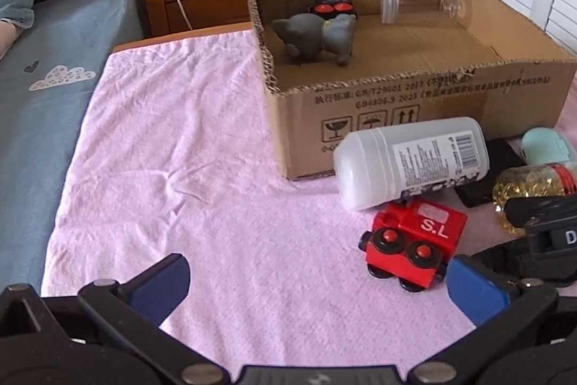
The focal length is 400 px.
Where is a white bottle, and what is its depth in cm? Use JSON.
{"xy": [386, 163], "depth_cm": 21.1}
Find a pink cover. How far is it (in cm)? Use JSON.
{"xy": [174, 168], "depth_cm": 28.5}
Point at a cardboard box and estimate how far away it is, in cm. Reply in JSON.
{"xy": [513, 91], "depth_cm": 26.6}
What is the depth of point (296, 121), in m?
0.239
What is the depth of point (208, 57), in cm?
40.5
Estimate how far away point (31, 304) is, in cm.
7.0
